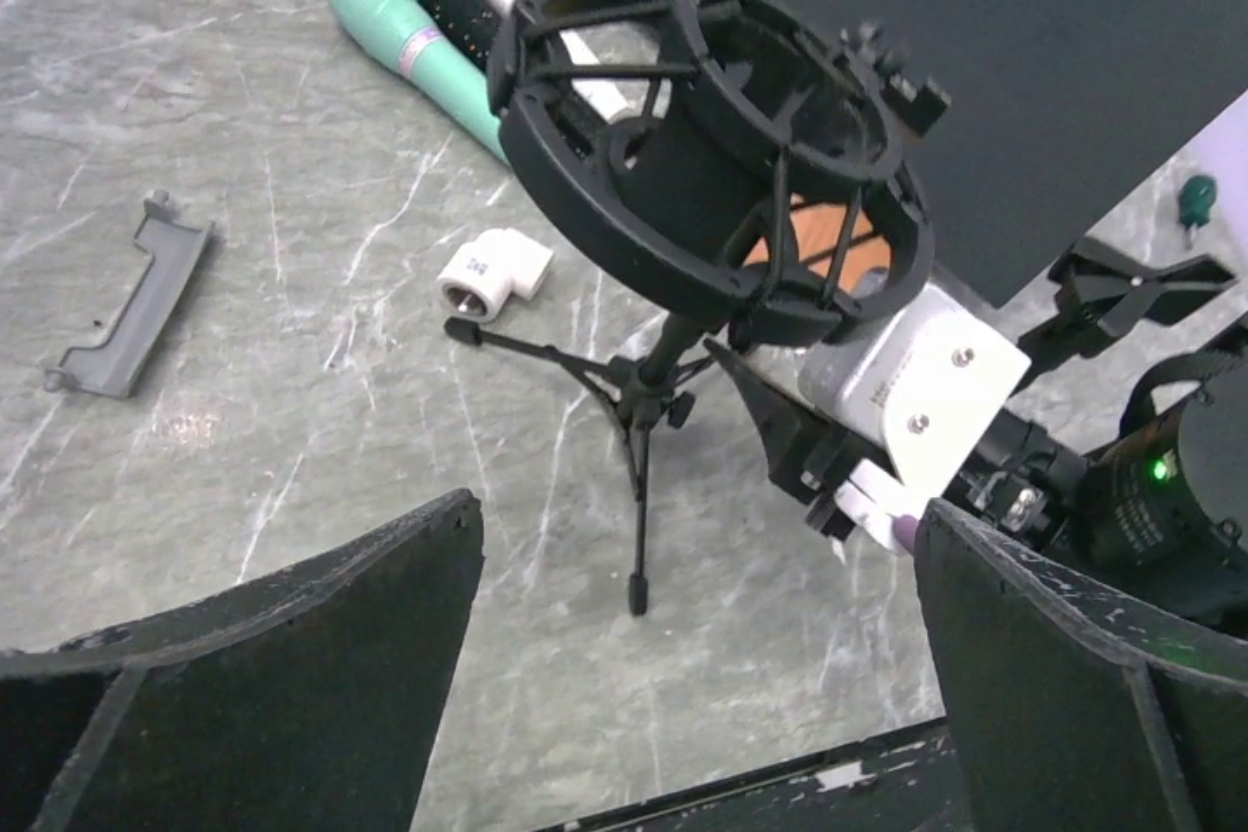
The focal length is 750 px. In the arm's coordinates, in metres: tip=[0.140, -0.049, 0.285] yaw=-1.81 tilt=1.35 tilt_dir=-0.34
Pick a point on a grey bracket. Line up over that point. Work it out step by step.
Grey bracket: at (127, 312)
Spot straight below the gripper: (504, 666)
Gap right in the picture ≈ -0.209 m
Gap up in the picture ≈ 0.159 m
Picture right, in the arm's axes = (cos(yaw), sin(yaw)) = (cos(-1.81), sin(-1.81)) = (-0.237, -0.972)
Picture up, in the arm's axes = (-sin(yaw), cos(yaw)) = (0.972, -0.237)
Move = gap right · picture right + gap up · picture up = -0.209 · (-0.237, -0.972) + 0.159 · (0.972, -0.237) = (0.204, 0.165) m
Goal = tip + move = (0.140, -0.049) + (0.204, 0.165) = (0.344, 0.116) m
Length of the move = √(0.204² + 0.165²) = 0.262 m
Lined up already (within 0.02 m)? 0.262 ≥ 0.02, so no
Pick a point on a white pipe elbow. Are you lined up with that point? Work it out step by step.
White pipe elbow: at (491, 269)
Spot straight below the gripper: (504, 666)
Gap right in the picture ≈ -0.040 m
Gap up in the picture ≈ 0.211 m
Picture right, in the arm's axes = (cos(yaw), sin(yaw)) = (cos(-1.81), sin(-1.81)) = (-0.237, -0.972)
Picture up, in the arm's axes = (-sin(yaw), cos(yaw)) = (0.972, -0.237)
Move = gap right · picture right + gap up · picture up = -0.040 · (-0.237, -0.972) + 0.211 · (0.972, -0.237) = (0.215, -0.011) m
Goal = tip + move = (0.140, -0.049) + (0.215, -0.011) = (0.355, -0.060) m
Length of the move = √(0.215² + (-0.011)²) = 0.215 m
Lined up (within 0.02 m)? 0.215 ≥ 0.02, so no
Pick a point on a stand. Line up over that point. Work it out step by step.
Stand: at (643, 406)
Spot straight below the gripper: (504, 666)
Gap right in the picture ≈ 0.048 m
Gap up in the picture ≈ 0.130 m
Picture right, in the arm's axes = (cos(yaw), sin(yaw)) = (cos(-1.81), sin(-1.81)) = (-0.237, -0.972)
Picture up, in the arm's axes = (-sin(yaw), cos(yaw)) = (0.972, -0.237)
Move = gap right · picture right + gap up · picture up = 0.048 · (-0.237, -0.972) + 0.130 · (0.972, -0.237) = (0.115, -0.077) m
Goal = tip + move = (0.140, -0.049) + (0.115, -0.077) = (0.255, -0.126) m
Length of the move = √(0.115² + (-0.077)²) = 0.138 m
Lined up already (within 0.02 m)? 0.138 ≥ 0.02, so no
